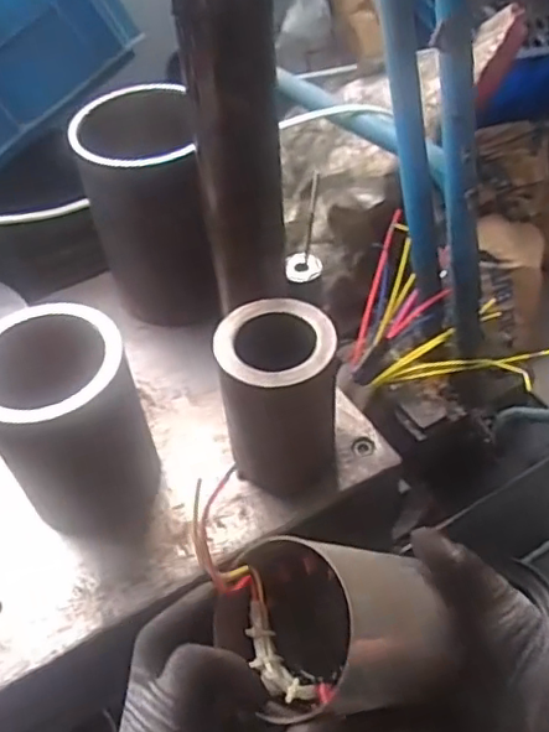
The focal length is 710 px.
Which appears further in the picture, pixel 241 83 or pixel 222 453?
pixel 222 453

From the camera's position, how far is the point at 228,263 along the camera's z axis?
601 mm

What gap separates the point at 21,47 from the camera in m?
0.701

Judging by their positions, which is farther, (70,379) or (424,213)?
(424,213)

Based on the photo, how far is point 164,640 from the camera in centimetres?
37.0

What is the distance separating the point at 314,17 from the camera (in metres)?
1.034

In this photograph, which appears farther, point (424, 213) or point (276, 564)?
point (424, 213)

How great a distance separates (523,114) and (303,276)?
703mm

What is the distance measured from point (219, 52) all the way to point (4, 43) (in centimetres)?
32.8

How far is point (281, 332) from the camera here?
524mm

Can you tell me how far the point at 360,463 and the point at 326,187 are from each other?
0.373m

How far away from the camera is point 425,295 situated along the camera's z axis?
74.1 centimetres

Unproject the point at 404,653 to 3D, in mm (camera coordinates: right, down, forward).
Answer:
(72, 159, 383)

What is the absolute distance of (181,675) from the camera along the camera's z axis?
1.121 ft

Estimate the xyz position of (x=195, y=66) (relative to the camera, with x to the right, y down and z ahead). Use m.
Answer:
(-0.052, -0.196, 0.483)

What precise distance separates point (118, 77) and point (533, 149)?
2.410 feet

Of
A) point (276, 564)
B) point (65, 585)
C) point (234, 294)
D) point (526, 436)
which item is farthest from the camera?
point (526, 436)

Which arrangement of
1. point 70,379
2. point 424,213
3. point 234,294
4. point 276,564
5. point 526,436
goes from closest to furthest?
point 276,564 → point 70,379 → point 234,294 → point 424,213 → point 526,436

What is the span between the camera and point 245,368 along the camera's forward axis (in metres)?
0.502

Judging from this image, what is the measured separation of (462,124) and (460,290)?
157mm

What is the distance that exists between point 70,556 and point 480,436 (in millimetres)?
426

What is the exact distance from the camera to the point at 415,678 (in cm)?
38.2

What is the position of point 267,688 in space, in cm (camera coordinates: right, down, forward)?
(-0.4, 17.6, 37.7)
